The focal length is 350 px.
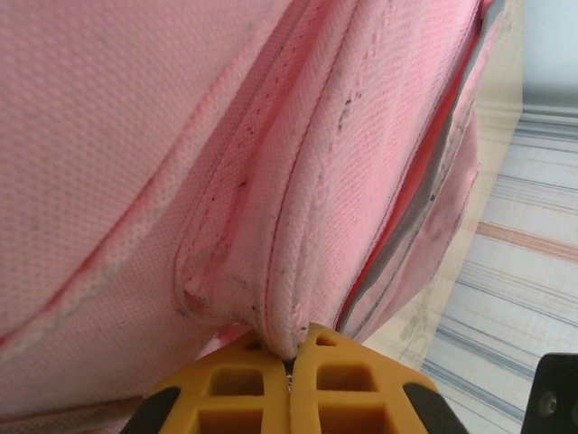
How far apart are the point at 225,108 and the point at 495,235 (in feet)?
2.497

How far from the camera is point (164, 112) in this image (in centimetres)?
6.6

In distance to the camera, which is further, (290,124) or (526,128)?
(526,128)

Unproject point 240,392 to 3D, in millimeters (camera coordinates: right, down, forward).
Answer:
(-9, 37, 73)

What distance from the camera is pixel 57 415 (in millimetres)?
78

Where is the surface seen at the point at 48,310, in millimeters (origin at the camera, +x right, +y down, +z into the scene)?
(-43, 17, 63)

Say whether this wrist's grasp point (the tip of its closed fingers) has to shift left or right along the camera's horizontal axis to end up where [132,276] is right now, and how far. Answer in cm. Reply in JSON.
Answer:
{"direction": "left", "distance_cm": 3.4}

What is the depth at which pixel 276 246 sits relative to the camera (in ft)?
0.222

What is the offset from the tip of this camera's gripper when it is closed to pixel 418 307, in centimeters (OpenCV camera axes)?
(18.7, 9.7, 40.1)

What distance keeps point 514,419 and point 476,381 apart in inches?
2.93

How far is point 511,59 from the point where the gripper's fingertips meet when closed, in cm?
58.0

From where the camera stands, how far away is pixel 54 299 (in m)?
0.064

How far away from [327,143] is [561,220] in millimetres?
772

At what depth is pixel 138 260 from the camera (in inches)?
3.01

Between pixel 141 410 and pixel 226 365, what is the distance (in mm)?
18

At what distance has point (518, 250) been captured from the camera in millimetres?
670

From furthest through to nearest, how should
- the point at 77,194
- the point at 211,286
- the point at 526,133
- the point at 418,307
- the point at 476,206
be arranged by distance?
the point at 526,133 → the point at 476,206 → the point at 418,307 → the point at 211,286 → the point at 77,194

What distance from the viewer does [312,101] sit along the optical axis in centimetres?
6.7

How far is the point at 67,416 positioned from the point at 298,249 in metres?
0.066

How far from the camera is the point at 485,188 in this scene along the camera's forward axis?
0.617 m

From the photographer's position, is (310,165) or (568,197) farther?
(568,197)

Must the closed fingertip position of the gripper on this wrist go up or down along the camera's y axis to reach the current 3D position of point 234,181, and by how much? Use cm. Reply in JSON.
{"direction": "up", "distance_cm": 4.2}

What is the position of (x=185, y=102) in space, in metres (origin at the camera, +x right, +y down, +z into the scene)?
(-0.019, -0.022, 0.068)

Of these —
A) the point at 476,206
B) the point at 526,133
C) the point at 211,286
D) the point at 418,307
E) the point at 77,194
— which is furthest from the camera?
the point at 526,133

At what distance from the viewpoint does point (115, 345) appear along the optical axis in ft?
0.265

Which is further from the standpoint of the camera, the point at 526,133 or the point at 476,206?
the point at 526,133

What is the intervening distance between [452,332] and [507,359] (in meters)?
0.096
